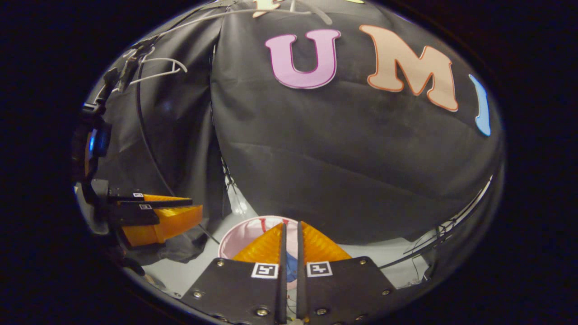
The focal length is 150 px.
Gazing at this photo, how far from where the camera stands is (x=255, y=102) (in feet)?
1.719

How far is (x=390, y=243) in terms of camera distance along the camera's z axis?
1.992ft

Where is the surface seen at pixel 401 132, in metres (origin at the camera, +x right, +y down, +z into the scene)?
(0.351, -0.122, 0.346)

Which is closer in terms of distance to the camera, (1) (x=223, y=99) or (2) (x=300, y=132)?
(2) (x=300, y=132)

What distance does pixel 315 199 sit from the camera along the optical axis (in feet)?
2.003

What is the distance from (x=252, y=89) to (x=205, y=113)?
293mm

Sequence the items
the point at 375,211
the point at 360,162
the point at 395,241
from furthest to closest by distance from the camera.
1. the point at 395,241
2. the point at 375,211
3. the point at 360,162

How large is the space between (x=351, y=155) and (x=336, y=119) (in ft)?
0.488

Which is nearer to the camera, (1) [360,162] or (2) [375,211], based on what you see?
(1) [360,162]

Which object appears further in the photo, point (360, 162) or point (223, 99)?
point (223, 99)

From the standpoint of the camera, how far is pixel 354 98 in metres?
0.372

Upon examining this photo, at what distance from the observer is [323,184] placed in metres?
0.557

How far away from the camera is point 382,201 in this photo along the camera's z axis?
47.9 cm

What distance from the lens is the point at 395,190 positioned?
43.5 cm

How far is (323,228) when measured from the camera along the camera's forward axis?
2.239 feet

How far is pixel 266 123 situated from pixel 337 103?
287mm

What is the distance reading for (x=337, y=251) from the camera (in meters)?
0.081

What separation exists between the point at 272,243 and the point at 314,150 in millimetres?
446

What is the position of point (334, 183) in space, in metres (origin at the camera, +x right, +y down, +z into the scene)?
(0.173, 0.078, 0.536)

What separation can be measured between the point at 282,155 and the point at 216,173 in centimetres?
41.0

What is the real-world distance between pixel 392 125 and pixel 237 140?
0.633m

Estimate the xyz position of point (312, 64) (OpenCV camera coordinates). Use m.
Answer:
(0.076, -0.395, 0.376)

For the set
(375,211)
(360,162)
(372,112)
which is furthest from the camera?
(375,211)
